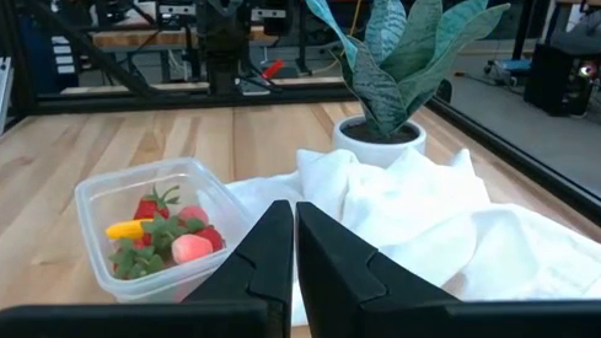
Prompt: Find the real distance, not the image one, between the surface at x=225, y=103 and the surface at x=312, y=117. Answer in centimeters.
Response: 16.7 cm.

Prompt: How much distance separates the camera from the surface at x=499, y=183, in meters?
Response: 0.484 m.

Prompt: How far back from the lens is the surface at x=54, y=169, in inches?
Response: 19.5 in.

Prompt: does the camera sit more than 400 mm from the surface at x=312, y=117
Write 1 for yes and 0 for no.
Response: 1

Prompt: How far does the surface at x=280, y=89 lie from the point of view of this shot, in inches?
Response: 30.2 in.

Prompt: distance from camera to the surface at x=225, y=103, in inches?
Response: 28.4 in.

